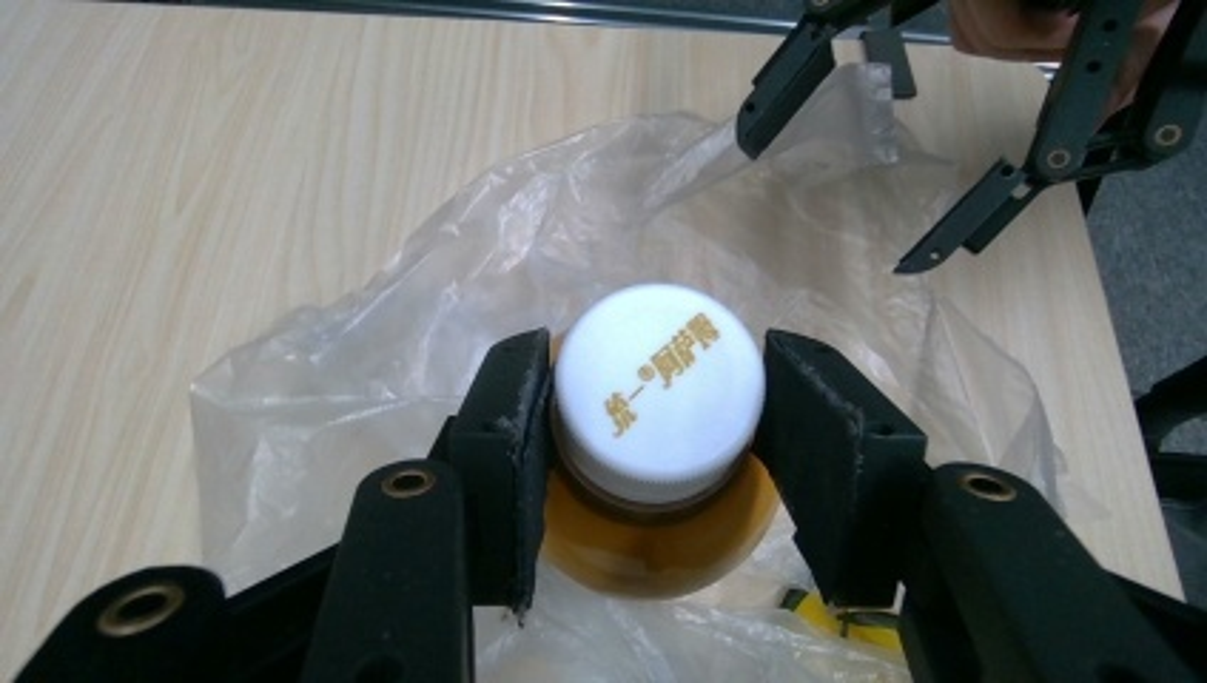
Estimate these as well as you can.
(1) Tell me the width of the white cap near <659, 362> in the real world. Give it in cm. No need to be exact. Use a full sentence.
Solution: The real width of the white cap near <659, 362> is roughly 3 centimetres.
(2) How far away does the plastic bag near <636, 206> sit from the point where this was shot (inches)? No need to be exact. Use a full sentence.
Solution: Relative to the camera, the plastic bag near <636, 206> sits at a depth of 11 inches.
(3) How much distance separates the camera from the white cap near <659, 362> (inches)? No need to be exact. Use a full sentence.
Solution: The white cap near <659, 362> appears at a camera distance of 4 inches.
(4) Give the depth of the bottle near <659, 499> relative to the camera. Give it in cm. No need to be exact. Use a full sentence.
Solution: The bottle near <659, 499> appears at a camera distance of 9 centimetres.
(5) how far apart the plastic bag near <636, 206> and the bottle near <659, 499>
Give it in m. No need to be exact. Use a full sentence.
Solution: A straight line from the plastic bag near <636, 206> to the bottle near <659, 499> would be 0.21 metres long.
